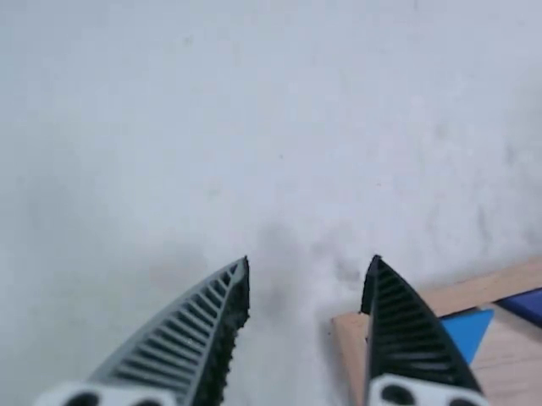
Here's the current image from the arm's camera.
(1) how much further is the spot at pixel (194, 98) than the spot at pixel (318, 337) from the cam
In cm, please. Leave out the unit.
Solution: 4
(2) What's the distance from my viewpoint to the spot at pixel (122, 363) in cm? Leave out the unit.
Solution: 8
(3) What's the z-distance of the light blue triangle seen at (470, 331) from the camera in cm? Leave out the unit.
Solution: 13
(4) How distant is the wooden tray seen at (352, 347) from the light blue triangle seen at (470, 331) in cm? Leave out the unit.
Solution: 4
